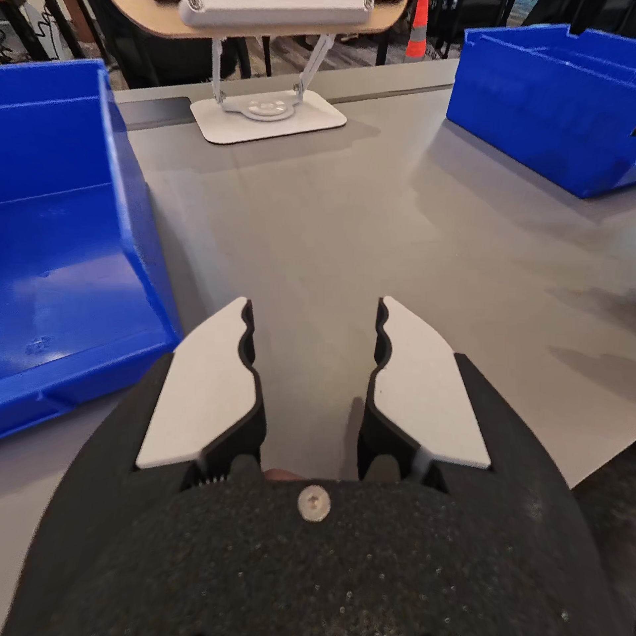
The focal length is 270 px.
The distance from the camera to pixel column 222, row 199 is 303 mm.
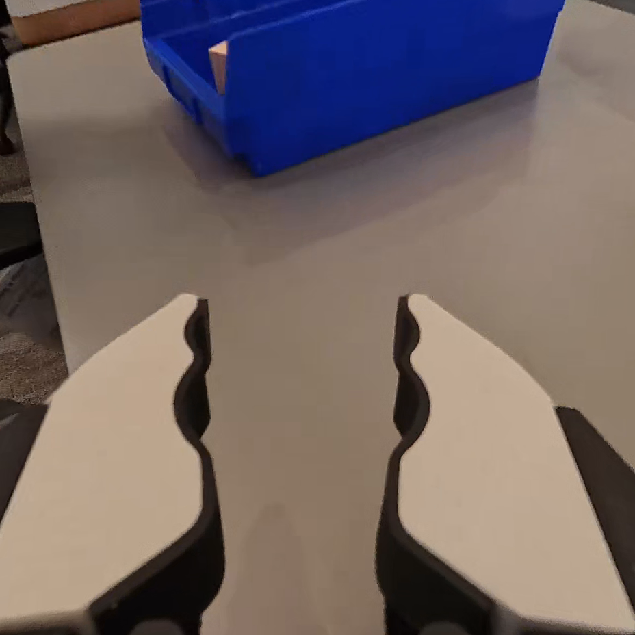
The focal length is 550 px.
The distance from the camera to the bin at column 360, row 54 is 379 mm.
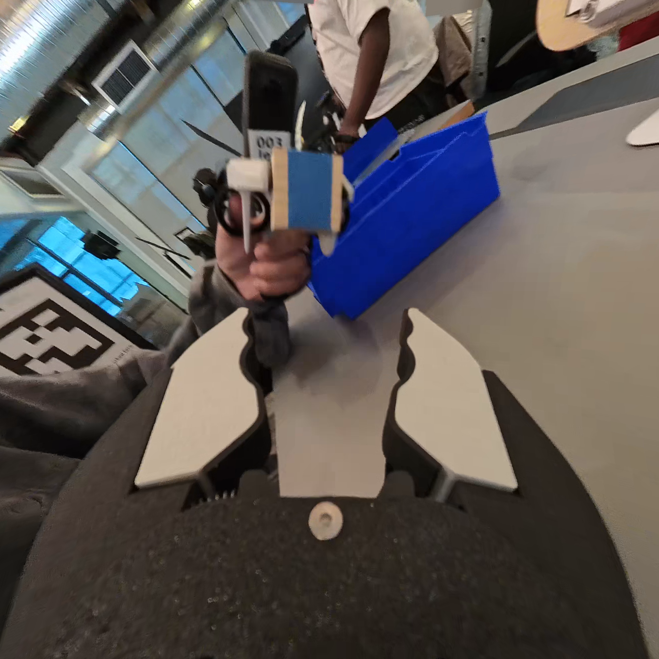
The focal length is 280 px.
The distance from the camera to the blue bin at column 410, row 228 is 356 mm.
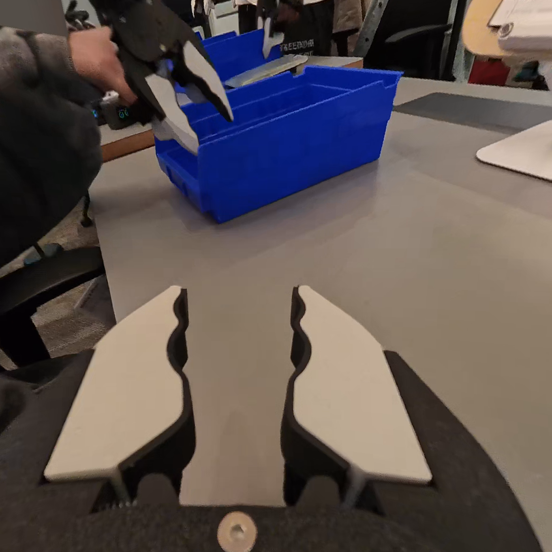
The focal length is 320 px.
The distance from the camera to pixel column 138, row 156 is 697 mm.
